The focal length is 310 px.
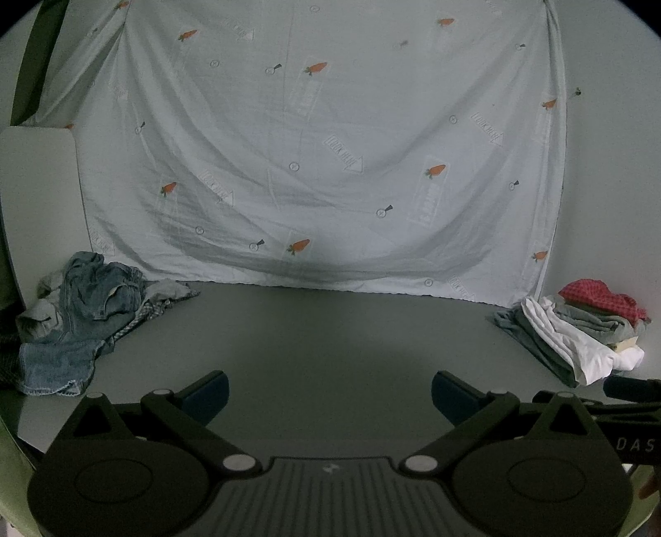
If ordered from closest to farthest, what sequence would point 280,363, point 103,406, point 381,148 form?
point 103,406 → point 280,363 → point 381,148

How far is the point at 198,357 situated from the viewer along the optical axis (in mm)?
551

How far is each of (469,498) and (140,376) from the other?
0.575 meters

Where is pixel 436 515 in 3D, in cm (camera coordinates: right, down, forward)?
(1.9, 4.1, 4.2)

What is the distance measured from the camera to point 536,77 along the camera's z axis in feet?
2.258

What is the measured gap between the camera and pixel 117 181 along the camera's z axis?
2.443 feet

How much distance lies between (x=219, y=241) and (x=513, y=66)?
1108 millimetres

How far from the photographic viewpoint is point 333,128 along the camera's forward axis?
0.766 m

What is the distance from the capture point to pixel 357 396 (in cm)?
50.2

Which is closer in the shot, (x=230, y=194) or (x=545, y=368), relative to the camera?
(x=545, y=368)

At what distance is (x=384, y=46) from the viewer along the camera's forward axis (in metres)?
0.678

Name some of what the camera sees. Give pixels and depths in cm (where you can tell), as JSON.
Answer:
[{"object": "grey table", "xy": [331, 339], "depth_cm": 66.7}, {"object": "white board", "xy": [37, 198]}]

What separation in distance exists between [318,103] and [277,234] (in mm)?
389

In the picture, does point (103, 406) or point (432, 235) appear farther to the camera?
point (432, 235)

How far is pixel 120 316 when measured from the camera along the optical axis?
0.543 metres

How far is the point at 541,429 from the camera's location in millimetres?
63

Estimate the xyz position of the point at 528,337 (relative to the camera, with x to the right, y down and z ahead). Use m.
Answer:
(0.534, 0.138, 0.713)

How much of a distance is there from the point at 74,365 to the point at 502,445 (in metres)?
0.658
